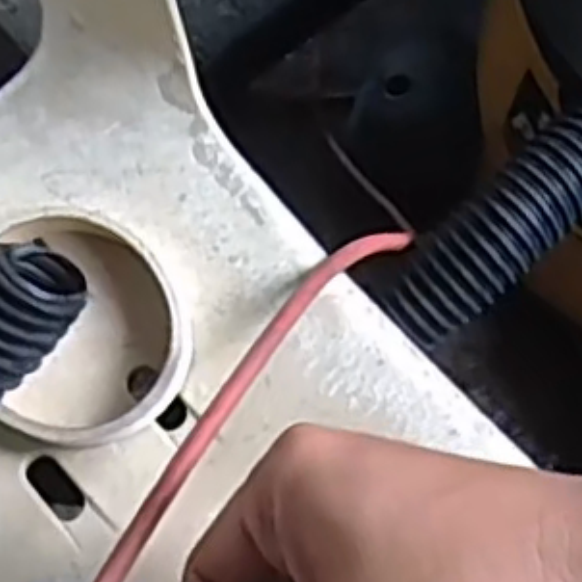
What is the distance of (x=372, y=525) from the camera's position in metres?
0.27

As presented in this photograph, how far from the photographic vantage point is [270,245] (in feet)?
1.44

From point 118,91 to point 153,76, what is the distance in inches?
0.65

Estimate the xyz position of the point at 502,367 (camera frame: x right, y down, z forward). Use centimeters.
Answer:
(14.5, 5.2, 76.8)

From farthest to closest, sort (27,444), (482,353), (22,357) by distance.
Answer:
1. (482,353)
2. (27,444)
3. (22,357)

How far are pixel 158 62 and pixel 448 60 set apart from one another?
36.1 centimetres

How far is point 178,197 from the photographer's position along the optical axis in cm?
44.8

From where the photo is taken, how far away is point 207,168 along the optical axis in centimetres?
44.7

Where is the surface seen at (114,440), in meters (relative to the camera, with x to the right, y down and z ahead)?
(-0.068, 0.057, 0.431)

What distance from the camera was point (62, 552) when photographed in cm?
42.0

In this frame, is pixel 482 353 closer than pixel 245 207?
No

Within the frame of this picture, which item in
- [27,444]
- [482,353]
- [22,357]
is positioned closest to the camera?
[22,357]

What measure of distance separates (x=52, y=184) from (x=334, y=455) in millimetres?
210

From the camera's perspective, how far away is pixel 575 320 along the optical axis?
723 millimetres

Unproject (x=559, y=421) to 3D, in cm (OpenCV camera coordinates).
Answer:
(17.9, 8.6, 74.5)

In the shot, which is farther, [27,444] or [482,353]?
[482,353]

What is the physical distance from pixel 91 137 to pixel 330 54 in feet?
1.45

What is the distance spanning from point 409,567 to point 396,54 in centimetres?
54.2

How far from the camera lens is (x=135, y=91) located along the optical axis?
0.45 m

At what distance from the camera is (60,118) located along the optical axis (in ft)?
1.50

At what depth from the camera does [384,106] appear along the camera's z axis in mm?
749

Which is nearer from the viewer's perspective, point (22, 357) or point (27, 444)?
point (22, 357)

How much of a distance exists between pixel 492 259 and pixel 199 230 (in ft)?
0.41
